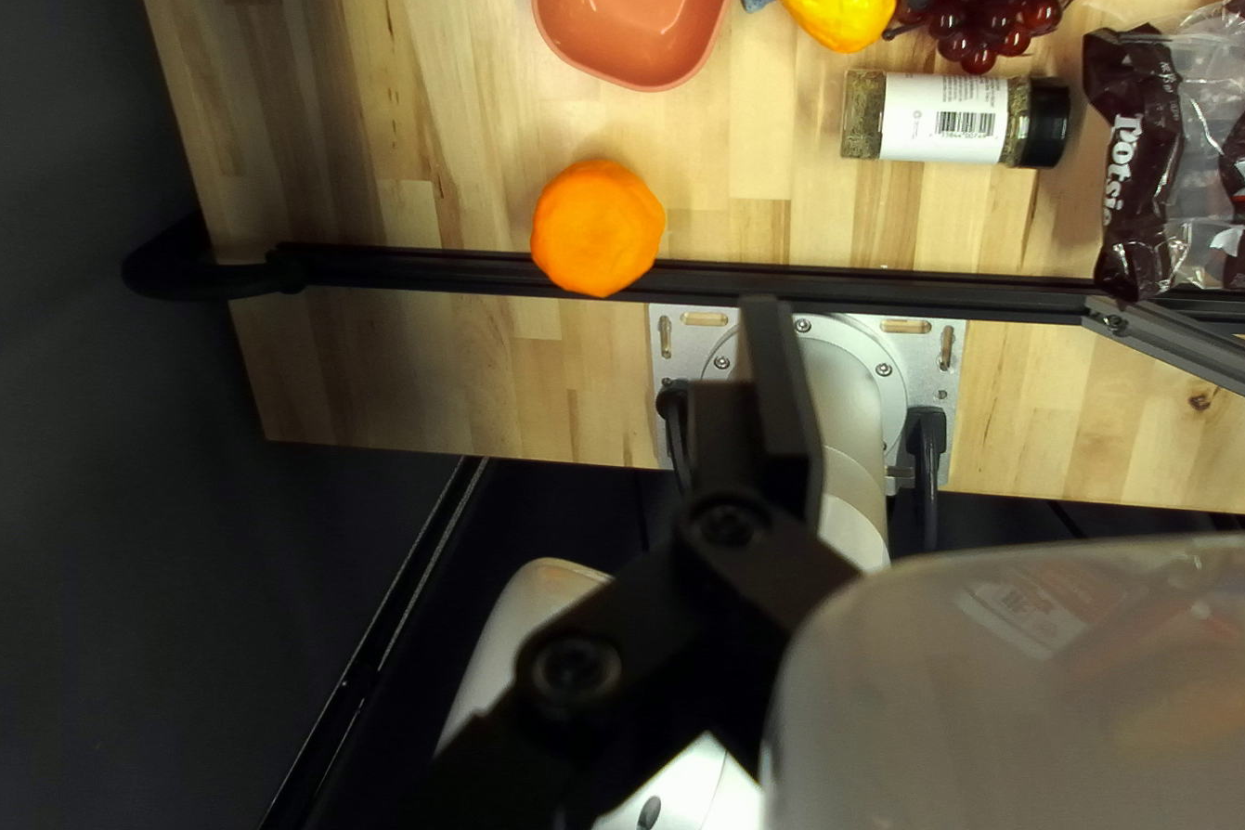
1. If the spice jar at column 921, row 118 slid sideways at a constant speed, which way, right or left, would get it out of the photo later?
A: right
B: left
B
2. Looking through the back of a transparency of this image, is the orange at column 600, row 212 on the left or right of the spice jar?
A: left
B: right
B
